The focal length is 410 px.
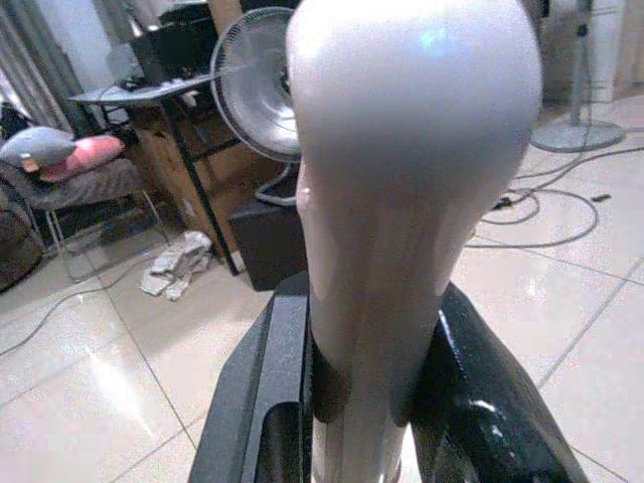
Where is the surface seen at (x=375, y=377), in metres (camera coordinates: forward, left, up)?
(0.065, -0.008, -0.022)

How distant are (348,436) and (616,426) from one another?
2.920 feet

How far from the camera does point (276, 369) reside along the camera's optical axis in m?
0.060

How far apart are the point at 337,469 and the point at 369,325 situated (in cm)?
4.6

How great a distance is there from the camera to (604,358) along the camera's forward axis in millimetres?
836

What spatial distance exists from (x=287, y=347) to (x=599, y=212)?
1424 millimetres

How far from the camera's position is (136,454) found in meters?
0.887

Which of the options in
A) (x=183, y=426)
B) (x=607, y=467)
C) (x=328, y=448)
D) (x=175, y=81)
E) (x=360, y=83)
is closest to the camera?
(x=360, y=83)

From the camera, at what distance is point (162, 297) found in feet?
4.492

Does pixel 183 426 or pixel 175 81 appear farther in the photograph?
pixel 175 81

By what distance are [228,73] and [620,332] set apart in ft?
3.549

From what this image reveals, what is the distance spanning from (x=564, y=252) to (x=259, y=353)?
1234mm

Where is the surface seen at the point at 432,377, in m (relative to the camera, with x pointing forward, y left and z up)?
(0.064, -0.017, -0.022)

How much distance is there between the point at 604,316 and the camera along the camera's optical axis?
91.3 cm

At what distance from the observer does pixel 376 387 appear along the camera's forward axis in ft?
0.217

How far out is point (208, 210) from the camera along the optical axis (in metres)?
1.293

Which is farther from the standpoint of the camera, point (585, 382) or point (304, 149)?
point (585, 382)

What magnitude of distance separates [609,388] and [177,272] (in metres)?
1.255

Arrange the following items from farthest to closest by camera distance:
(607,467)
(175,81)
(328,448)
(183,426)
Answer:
(175,81) → (183,426) → (607,467) → (328,448)

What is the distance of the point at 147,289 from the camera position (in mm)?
1425

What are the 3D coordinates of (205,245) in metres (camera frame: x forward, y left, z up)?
(1.460, 0.426, -0.012)

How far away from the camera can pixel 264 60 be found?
41.43 inches
